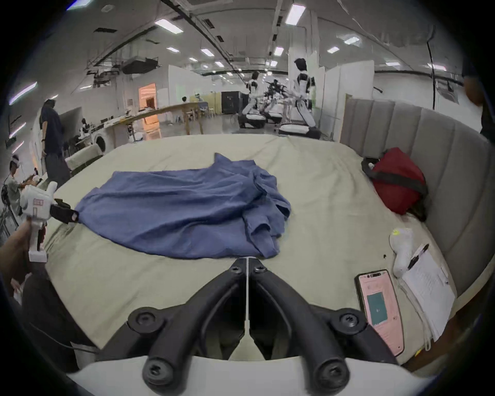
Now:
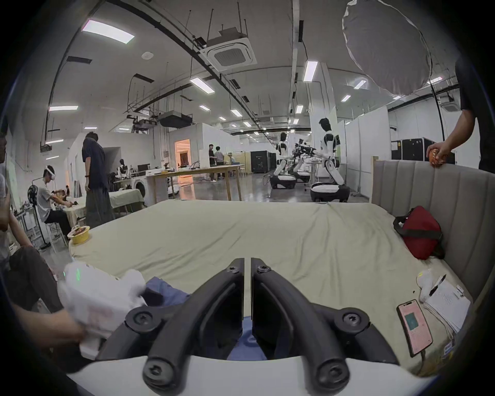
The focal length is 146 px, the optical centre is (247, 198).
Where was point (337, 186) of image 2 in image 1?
[307, 128]
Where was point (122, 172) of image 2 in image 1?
[85, 131]
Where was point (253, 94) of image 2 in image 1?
[229, 34]
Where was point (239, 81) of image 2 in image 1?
[213, 21]
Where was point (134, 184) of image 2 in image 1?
[95, 140]
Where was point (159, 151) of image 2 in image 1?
[122, 101]
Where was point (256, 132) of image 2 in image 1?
[229, 73]
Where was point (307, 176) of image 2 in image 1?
[278, 118]
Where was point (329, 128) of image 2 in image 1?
[304, 68]
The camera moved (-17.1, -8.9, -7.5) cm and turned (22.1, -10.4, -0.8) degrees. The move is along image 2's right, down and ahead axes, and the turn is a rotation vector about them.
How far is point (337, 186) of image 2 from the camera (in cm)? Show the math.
Same point in image 1: (307, 128)
Lens distortion: too large to triangulate
Depth by eye: about 219.7 cm
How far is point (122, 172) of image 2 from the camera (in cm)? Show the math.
Same point in image 1: (85, 131)
Lens distortion: too large to triangulate
Depth by eye: about 449.8 cm
